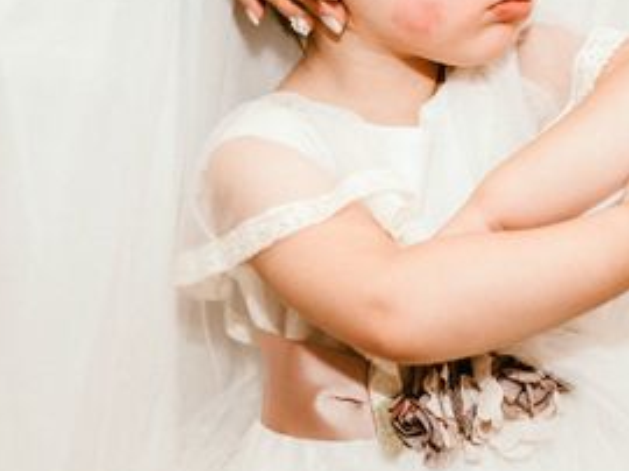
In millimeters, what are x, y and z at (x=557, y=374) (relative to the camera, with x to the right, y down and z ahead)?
(142, 81, 1037)

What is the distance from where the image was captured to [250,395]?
1128 mm

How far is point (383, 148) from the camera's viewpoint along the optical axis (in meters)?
1.04

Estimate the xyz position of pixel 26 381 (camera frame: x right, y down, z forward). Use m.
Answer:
(-0.18, 0.09, 1.08)

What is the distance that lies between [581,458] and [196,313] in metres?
0.26

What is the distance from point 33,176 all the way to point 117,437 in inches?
6.7

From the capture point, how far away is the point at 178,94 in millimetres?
1074

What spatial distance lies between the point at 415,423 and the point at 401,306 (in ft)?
0.30

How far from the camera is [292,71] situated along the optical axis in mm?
1109

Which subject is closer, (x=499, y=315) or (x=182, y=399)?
(x=499, y=315)

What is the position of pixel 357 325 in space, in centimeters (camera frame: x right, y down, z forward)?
(2, 5, 95)

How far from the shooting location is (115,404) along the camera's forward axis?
1.08m

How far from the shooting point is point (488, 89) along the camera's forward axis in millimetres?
1063

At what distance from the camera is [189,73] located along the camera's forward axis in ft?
3.55

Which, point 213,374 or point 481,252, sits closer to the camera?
point 481,252

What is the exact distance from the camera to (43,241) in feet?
3.52

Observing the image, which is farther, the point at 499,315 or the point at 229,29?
the point at 229,29

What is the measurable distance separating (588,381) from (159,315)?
26 cm

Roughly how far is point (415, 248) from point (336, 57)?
0.16 meters

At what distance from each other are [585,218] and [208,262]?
22 centimetres

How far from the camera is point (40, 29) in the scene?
1065 millimetres
